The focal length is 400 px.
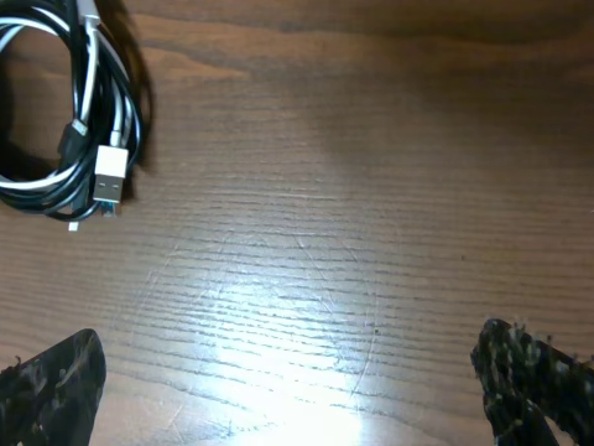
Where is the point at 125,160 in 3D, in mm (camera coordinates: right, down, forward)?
(-82, -30, 188)

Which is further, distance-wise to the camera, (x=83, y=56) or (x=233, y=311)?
(x=233, y=311)

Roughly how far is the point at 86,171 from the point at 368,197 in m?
0.137

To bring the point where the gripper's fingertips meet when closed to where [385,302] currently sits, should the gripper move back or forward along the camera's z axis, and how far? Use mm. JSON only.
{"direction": "forward", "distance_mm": 106}

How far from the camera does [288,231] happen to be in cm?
20.3

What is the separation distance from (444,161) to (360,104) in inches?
1.84

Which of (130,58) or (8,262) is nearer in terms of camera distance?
(130,58)

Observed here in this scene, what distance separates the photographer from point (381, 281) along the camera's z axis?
0.200m

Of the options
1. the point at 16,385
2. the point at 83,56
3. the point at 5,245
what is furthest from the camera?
the point at 5,245

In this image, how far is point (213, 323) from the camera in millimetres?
218

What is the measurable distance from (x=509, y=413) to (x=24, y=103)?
0.847 ft

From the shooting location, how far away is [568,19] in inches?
6.70

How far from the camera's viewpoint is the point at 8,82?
0.215 meters

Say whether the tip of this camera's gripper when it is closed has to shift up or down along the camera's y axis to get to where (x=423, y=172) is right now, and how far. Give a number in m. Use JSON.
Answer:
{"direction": "up", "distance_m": 0.058}

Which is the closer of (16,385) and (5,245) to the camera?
(16,385)

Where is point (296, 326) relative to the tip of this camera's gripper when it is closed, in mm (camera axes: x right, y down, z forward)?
(4, 20, 115)

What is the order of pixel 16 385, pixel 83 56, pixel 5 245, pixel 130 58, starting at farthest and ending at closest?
pixel 5 245, pixel 130 58, pixel 83 56, pixel 16 385

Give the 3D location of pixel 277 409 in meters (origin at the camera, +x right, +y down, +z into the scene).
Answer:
(-0.011, 0.102, 0.219)

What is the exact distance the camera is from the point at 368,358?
20.7 centimetres

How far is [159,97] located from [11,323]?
0.169m

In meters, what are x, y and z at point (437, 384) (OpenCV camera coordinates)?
(0.070, 0.081, 0.203)

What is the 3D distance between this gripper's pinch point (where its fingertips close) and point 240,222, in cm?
11.9

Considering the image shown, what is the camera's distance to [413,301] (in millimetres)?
199

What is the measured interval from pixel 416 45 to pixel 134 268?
0.182m

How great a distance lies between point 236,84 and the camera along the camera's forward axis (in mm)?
196

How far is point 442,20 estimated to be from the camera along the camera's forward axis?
0.583 ft

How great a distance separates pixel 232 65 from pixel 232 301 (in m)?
0.121
